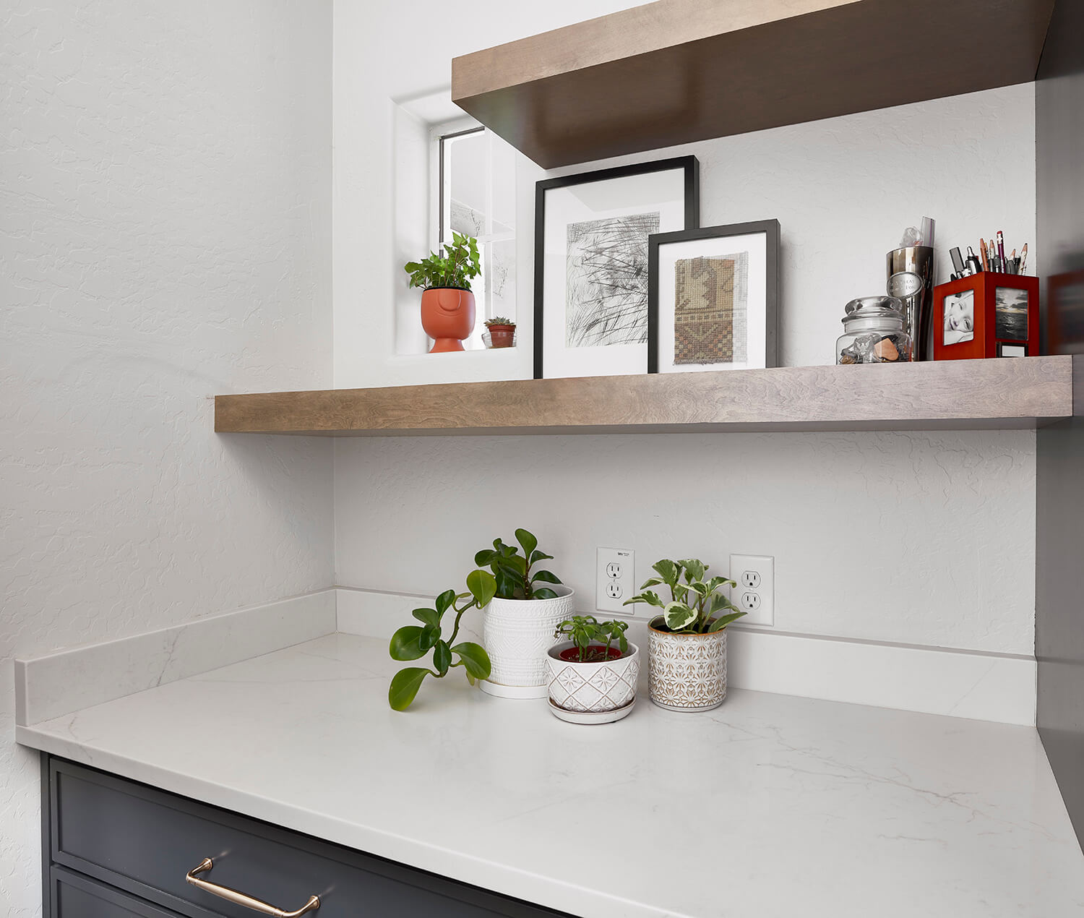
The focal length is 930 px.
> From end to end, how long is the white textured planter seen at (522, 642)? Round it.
approximately 0.2 metres
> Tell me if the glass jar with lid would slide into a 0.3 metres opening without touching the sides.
yes
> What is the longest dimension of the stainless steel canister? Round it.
approximately 0.2 metres
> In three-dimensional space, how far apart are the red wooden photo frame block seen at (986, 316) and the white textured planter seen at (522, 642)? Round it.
approximately 0.9 metres
